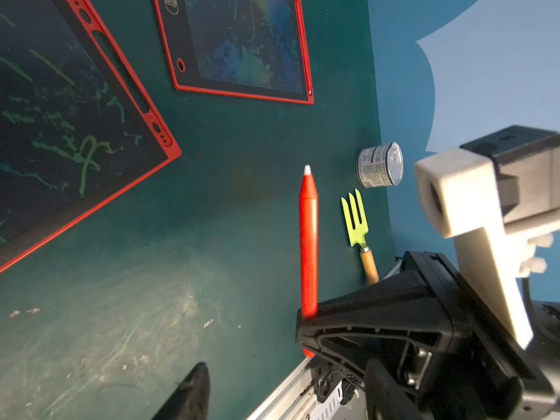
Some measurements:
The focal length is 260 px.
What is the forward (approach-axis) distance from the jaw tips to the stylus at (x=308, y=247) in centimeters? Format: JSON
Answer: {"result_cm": 5.1}
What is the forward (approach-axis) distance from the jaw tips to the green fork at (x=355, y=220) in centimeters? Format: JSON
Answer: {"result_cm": 36.4}
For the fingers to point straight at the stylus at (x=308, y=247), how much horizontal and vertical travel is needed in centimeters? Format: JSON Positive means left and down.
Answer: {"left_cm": -1.0, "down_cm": -1.4}
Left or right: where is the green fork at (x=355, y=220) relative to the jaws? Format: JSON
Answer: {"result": "right"}
